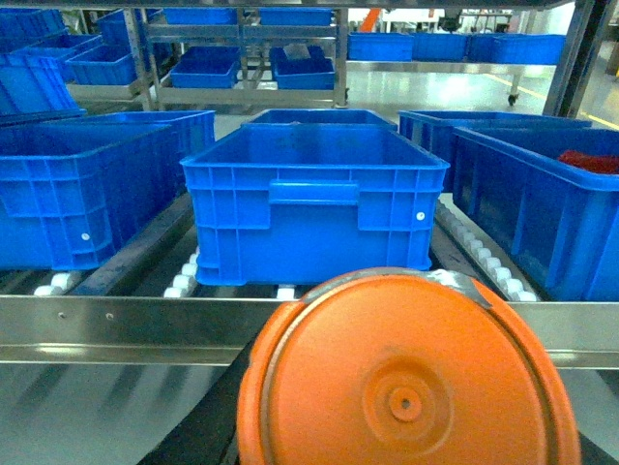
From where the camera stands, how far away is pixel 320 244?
19.24 inches

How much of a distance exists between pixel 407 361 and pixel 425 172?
1.323ft

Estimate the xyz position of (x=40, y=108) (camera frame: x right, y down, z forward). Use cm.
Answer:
(-77.3, -37.3, 107.5)

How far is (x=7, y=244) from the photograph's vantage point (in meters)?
0.521

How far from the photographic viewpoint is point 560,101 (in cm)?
106.7

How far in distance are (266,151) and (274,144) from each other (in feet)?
0.074

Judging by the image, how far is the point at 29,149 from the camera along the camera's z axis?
2.753ft

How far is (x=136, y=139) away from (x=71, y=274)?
25.2 centimetres

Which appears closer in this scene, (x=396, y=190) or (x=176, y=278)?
(x=396, y=190)

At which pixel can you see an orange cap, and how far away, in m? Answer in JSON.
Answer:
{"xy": [407, 378], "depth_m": 0.070}

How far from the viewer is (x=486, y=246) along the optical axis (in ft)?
2.238

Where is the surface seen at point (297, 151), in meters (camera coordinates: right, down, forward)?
(-0.043, -0.198, 0.846)

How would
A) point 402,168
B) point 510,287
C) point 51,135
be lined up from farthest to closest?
point 51,135, point 510,287, point 402,168

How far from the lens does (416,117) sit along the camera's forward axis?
1051 millimetres

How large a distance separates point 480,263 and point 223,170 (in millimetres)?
435

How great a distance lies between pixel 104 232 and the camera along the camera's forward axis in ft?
1.827

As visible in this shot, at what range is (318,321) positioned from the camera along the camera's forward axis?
0.071m

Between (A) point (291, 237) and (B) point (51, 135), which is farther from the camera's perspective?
(B) point (51, 135)
